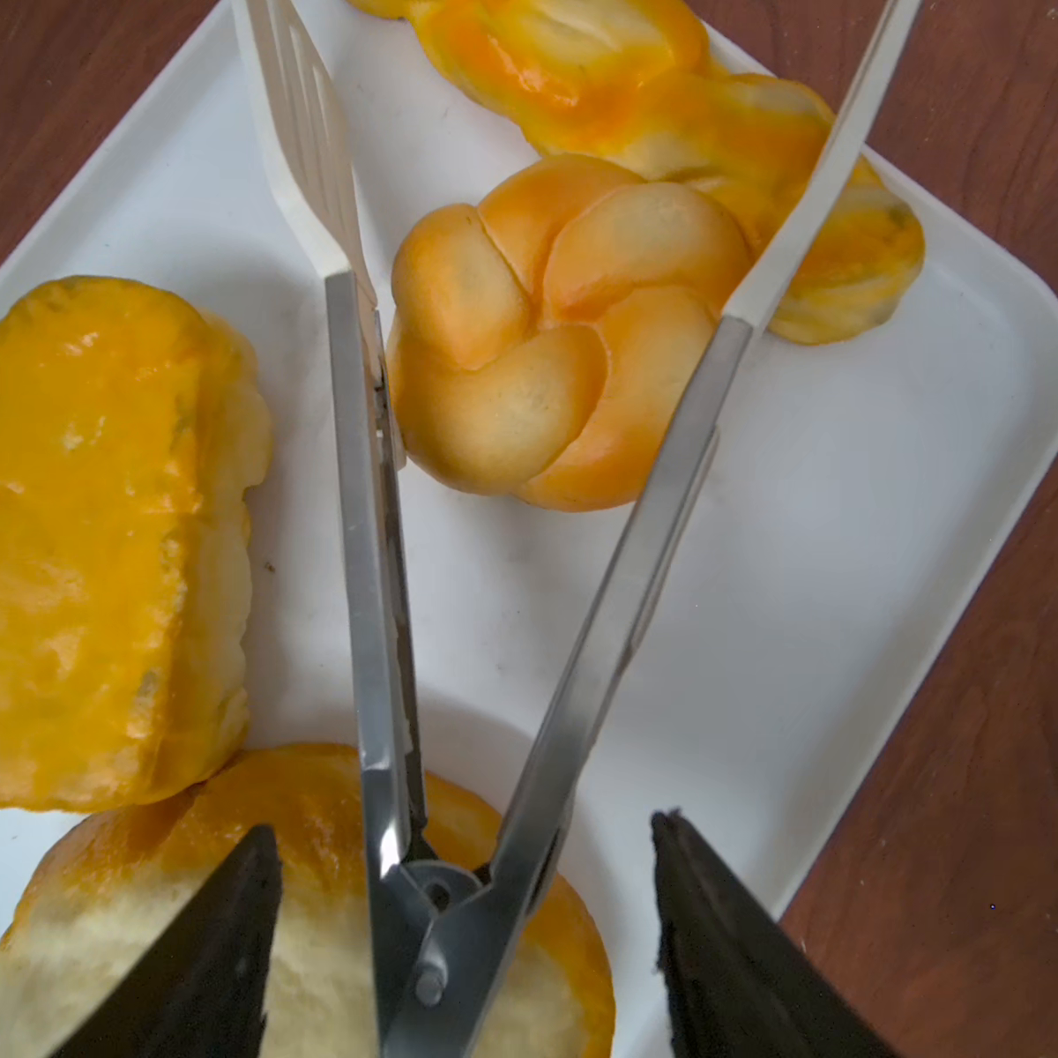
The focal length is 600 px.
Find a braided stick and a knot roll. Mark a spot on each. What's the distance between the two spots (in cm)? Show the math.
Braided stick: pixel (662, 101), depth ≈ 15.4 cm
Knot roll: pixel (556, 338), depth ≈ 14.4 cm
Difference in the image plane ≈ 6.7 cm
Depth difference = 15.4 - 14.4 = 1.0 cm
Distance = √(difference in the image plane² + depth difference²) = √(6.7² + 1.0²) = 6.8 cm
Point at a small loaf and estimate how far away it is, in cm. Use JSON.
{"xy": [86, 540], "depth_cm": 12.3}
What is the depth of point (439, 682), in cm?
16.7
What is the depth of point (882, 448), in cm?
17.7
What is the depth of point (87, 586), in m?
0.122
